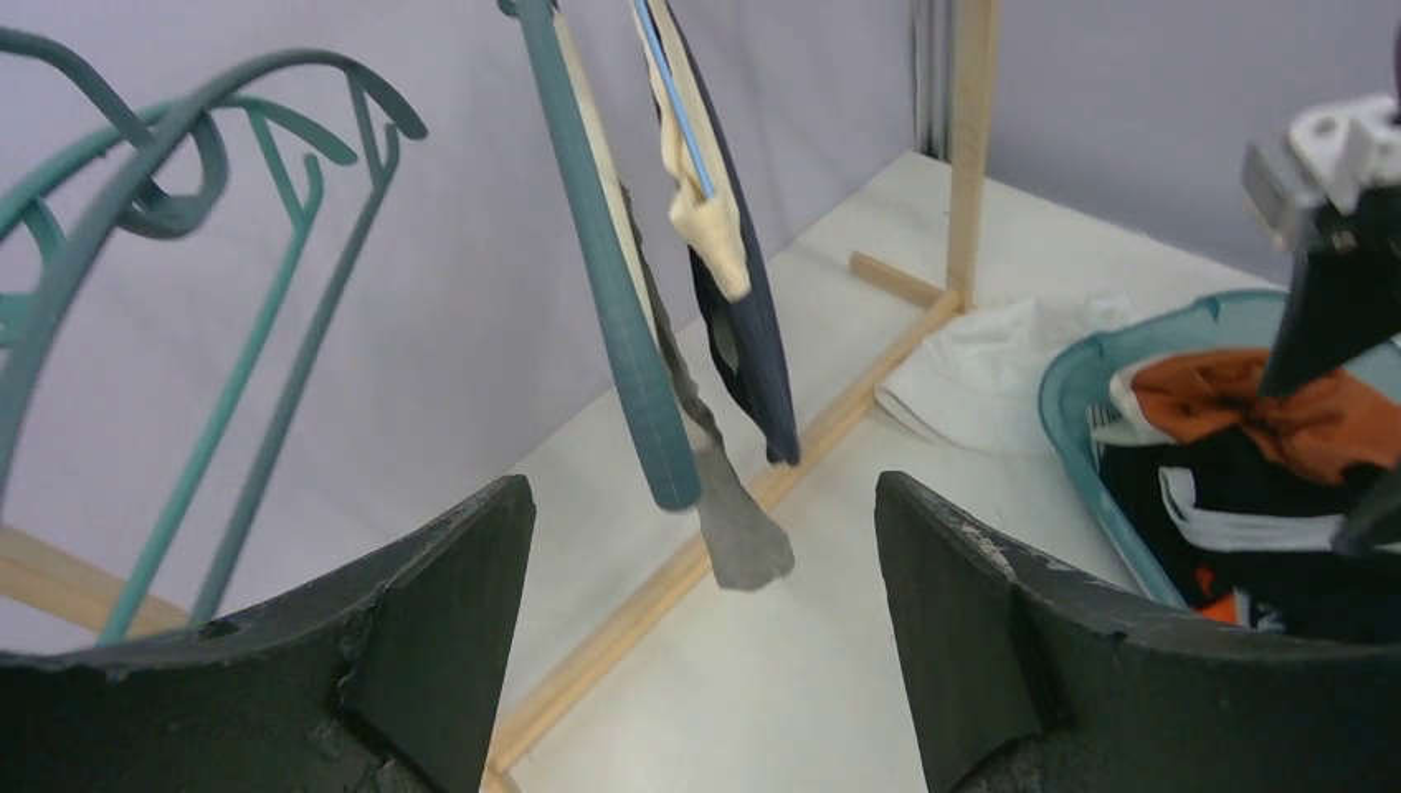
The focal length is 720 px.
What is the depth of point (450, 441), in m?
0.67
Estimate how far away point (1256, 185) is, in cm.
25.8
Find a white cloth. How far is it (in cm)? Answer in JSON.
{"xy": [960, 389], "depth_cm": 64.3}
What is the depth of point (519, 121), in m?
0.57
